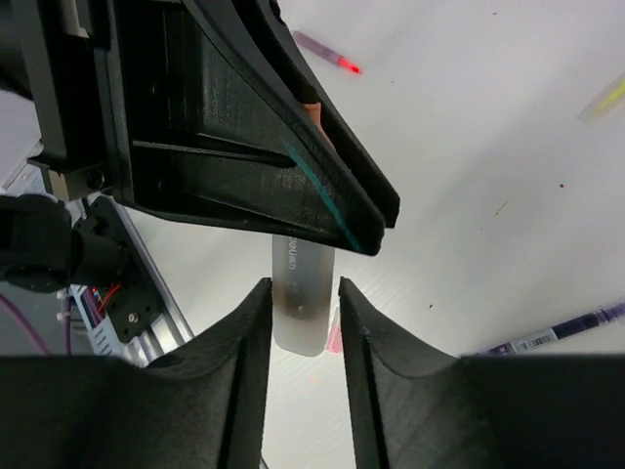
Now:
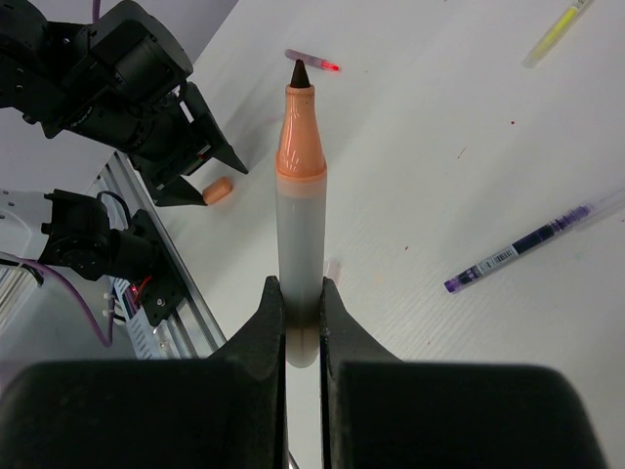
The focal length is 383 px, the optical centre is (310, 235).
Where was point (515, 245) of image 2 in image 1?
[555, 329]
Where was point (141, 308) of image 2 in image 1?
[106, 317]
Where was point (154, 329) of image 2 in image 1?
[125, 346]
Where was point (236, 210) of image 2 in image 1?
hidden
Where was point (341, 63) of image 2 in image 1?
[363, 64]
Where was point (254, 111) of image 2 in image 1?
hidden
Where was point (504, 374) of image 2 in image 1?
on the gripper
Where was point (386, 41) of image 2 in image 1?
[419, 50]
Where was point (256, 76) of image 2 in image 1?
hidden
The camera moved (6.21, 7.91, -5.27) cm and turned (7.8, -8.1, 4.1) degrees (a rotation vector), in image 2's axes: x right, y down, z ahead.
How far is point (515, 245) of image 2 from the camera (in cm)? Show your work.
Match in image 1: (555, 329)
Lens distortion: small
Without the rotation = (555, 329) rotated by (-7.8, 8.1, -4.1) degrees = (663, 378)
Shift in x = 663 - 515 = 148 px
Pixels from centre = 663 - 310 = 353 px
Depth = (focal length * move right - pixels from centre * move ahead) / shift = (383 * 6.21 - 353 * (-5.27)) / 148 = (2378.43 - (-1860.31)) / 148 = 4238.74 / 148 = 28.6 cm
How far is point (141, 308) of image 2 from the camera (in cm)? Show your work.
Match in image 1: (106, 317)
Lens distortion: small
Without the rotation = (106, 317) rotated by (-7.8, 8.1, -4.1) degrees = (172, 379)
Shift in y = 379 - 308 = 71 px
Pixels from centre = 379 - 235 = 144 px
Depth = (focal length * move down - pixels from centre * move ahead) / shift = (383 * 7.91 - 144 * (-5.27)) / 71 = (3029.53 - (-758.88)) / 71 = 3788.41 / 71 = 53.4 cm
